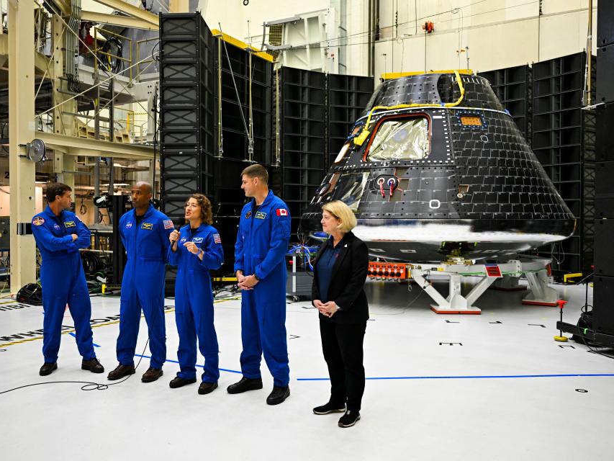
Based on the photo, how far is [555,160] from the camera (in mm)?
13203

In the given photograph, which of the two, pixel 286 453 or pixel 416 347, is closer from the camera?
pixel 286 453

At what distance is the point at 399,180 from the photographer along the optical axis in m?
8.47

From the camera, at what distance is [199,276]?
4.49 metres

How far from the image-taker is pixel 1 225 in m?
11.5

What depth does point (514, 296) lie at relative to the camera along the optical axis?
1048 centimetres

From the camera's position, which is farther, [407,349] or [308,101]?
[308,101]

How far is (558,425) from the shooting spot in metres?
3.93

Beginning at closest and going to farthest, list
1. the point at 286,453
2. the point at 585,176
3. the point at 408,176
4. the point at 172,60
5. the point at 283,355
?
the point at 286,453
the point at 283,355
the point at 408,176
the point at 172,60
the point at 585,176

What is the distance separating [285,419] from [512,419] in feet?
5.66

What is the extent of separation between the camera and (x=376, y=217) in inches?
327

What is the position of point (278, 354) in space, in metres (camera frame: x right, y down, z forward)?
(-0.24, 1.01, 4.29)

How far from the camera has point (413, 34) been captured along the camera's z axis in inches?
651

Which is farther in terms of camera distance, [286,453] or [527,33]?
[527,33]

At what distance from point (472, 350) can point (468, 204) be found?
2637 mm

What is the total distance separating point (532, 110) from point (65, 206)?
1212cm

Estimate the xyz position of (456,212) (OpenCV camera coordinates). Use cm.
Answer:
(225, -27, 799)

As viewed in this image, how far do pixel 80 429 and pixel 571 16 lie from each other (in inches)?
590

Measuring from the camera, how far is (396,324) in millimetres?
7745

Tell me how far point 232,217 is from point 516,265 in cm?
641

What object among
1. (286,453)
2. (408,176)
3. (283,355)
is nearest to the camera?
(286,453)

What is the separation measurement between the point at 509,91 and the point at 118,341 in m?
12.4

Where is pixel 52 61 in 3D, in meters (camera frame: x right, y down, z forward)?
(-6.14, -4.08, 12.59)
